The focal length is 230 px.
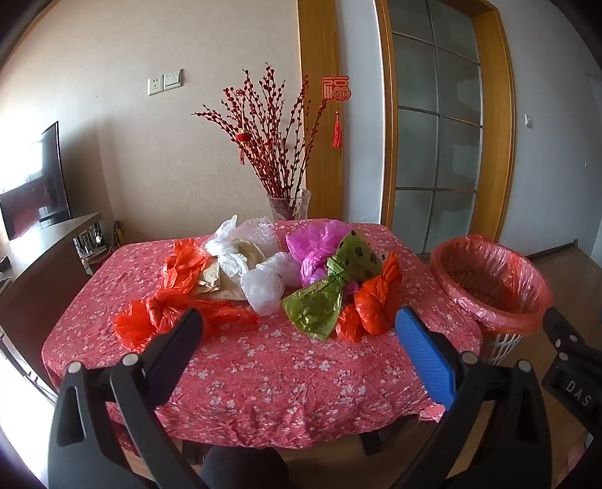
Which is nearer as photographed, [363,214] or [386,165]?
[386,165]

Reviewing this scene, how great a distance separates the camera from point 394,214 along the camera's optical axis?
1.423 meters

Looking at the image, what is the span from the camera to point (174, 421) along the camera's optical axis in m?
0.157

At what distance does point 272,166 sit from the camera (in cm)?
62.2

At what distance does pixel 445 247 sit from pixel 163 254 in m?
0.597

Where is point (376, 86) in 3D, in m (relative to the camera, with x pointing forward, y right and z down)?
(0.794, 0.326, -0.681)

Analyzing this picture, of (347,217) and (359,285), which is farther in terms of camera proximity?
(347,217)

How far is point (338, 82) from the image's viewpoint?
1.423ft

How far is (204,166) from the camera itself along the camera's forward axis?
0.907 metres

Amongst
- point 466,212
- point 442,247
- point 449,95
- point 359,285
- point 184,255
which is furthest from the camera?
point 466,212

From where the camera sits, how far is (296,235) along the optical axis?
1.148 ft

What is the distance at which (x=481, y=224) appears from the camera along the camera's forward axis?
52.89 inches

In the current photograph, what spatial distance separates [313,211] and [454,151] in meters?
1.121

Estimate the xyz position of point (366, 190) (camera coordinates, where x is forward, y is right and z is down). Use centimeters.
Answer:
(101.6, 29.7, -24.7)

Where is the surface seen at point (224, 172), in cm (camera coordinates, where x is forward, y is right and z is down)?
(92.8, -32.8, -31.1)

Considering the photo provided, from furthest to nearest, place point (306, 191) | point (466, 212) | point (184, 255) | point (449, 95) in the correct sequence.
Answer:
1. point (466, 212)
2. point (449, 95)
3. point (306, 191)
4. point (184, 255)

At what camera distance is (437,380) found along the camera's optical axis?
0.213ft

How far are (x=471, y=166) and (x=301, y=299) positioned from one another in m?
1.727

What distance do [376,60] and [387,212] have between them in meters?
0.727

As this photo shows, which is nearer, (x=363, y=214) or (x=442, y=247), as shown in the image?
(x=442, y=247)

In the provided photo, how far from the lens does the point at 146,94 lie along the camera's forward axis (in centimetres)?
70.4

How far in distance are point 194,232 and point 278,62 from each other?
85.5 centimetres

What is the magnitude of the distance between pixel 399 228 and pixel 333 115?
0.932 metres
